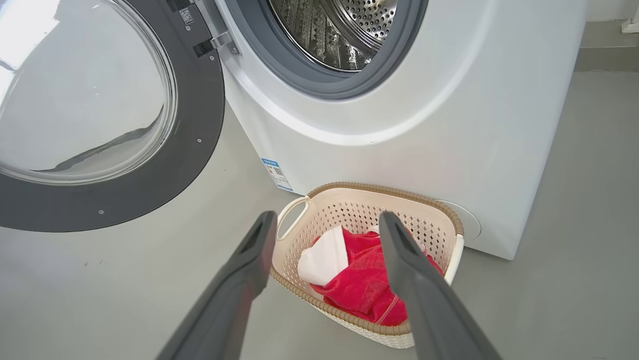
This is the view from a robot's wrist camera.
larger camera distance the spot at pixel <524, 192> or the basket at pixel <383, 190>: the basket at pixel <383, 190>
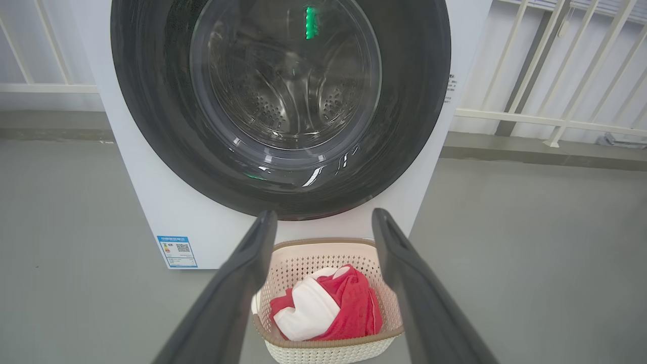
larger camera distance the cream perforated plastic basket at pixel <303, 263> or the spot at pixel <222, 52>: the cream perforated plastic basket at pixel <303, 263>
